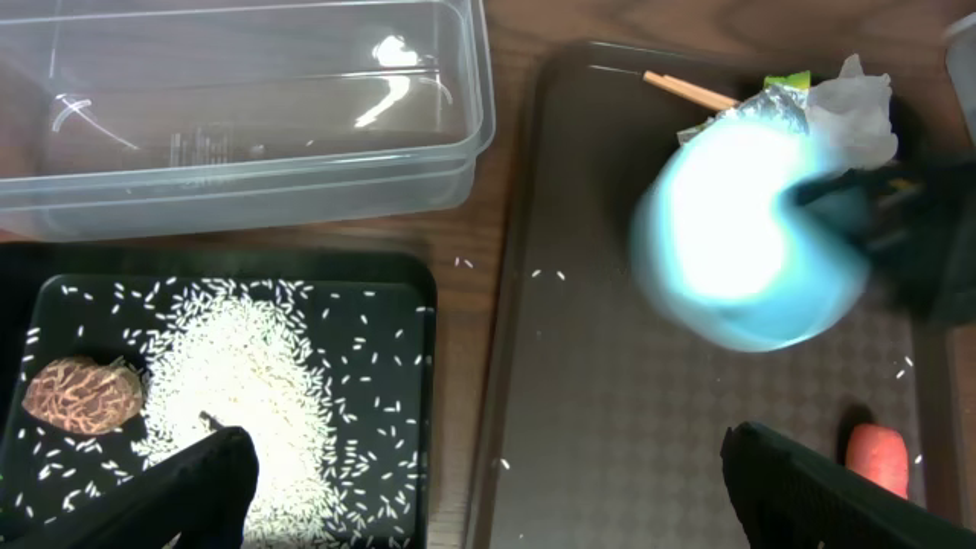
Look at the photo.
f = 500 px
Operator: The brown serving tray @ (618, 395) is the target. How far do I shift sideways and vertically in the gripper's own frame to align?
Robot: right by 3.2 inches, down by 5.4 inches
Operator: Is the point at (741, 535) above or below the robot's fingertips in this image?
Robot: below
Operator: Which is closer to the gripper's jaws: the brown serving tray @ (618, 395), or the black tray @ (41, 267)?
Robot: brown serving tray
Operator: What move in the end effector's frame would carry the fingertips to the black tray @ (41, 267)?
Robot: left by 11.3 inches, down by 2.4 inches, forward by 8.3 inches
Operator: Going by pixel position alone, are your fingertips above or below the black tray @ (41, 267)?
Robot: below
